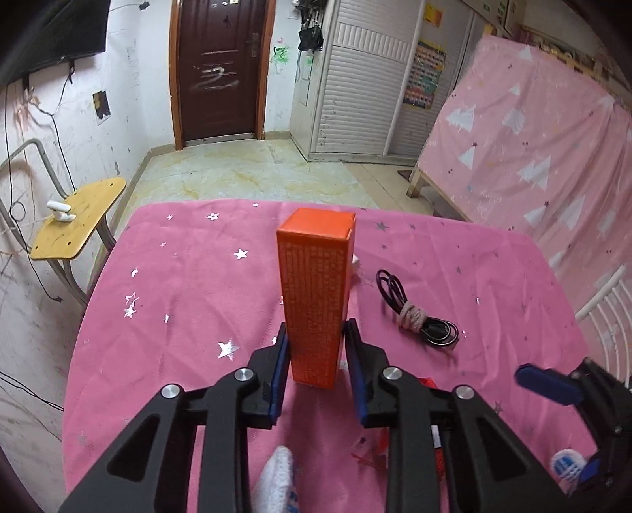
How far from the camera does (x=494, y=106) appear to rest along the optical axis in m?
0.919

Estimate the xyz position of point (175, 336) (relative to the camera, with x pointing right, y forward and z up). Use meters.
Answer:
(-0.093, 0.134, -0.044)

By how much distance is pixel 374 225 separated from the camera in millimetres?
233

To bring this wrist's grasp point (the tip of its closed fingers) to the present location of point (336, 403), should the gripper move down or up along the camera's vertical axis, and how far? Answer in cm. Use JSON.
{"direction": "down", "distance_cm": 4.3}

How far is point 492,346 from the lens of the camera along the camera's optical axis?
0.162m

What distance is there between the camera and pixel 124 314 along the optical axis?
134mm

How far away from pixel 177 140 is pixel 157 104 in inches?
18.01

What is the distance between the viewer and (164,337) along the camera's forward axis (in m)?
0.132

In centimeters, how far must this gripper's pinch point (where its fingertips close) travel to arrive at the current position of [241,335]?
5.0

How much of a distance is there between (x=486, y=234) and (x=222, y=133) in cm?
246.9

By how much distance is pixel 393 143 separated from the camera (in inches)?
79.47

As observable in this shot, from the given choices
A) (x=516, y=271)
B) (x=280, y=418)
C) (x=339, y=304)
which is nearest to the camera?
(x=339, y=304)

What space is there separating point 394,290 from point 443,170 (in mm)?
1600

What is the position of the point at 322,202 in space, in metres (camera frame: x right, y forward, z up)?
(0.029, 1.552, 0.439)

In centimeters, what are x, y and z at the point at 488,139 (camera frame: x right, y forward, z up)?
(102.6, 103.6, 78.4)

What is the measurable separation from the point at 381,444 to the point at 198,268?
175 millimetres

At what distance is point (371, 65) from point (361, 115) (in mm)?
463

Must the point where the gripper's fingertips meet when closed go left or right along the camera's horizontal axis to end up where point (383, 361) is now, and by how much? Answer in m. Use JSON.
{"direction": "right", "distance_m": 0.026}

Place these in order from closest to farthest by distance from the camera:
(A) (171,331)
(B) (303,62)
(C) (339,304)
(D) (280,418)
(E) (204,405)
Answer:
(E) (204,405)
(C) (339,304)
(D) (280,418)
(A) (171,331)
(B) (303,62)

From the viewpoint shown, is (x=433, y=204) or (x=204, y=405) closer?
(x=204, y=405)

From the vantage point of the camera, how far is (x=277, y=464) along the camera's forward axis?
0.293 ft

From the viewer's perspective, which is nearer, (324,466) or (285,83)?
(324,466)

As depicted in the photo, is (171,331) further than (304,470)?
Yes

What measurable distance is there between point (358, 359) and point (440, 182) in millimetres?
1695

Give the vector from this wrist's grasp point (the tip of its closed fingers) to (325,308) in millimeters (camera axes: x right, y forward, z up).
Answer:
(3, -42, 20)

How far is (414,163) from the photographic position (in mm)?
2208

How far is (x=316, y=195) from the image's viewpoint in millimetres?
1595
